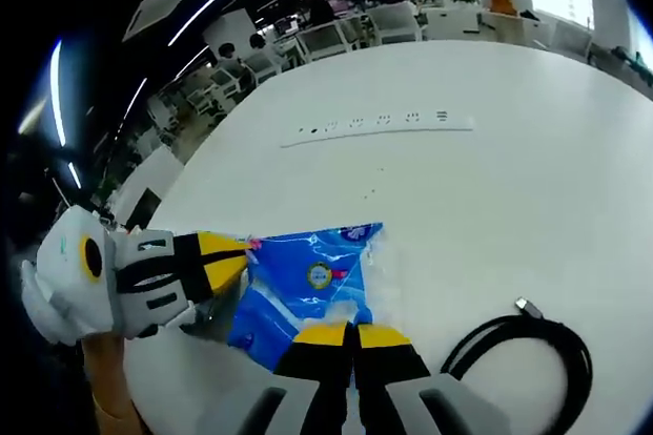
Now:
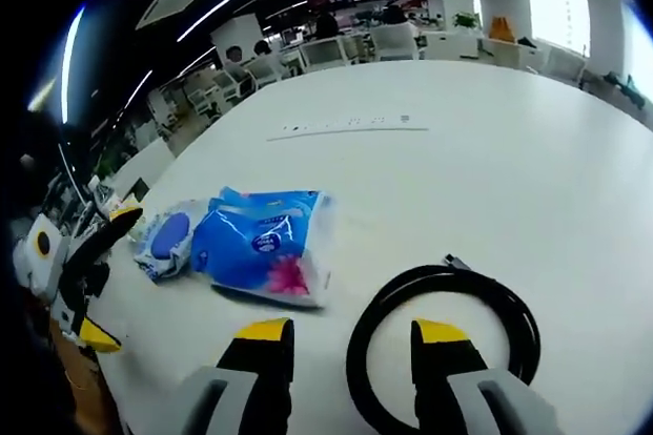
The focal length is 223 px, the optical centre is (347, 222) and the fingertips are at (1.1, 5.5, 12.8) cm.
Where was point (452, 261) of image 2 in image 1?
[525, 305]
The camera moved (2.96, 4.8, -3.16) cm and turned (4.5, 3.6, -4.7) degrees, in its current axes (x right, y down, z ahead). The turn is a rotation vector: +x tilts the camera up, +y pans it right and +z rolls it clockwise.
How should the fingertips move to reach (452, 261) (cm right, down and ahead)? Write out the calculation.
In image 1: (525, 305)
Lens distortion: too large to triangulate
Depth ≈ 15.3 cm
Right of the camera ≈ 8.0 cm
Down from the camera ≈ 2.9 cm
From the fingertips = (right, down, depth) - fingertips = (8.0, 2.9, 15.3) - (1.1, 5.5, 12.8) = (6.9, -2.6, 2.5) cm
Between the fingers? no
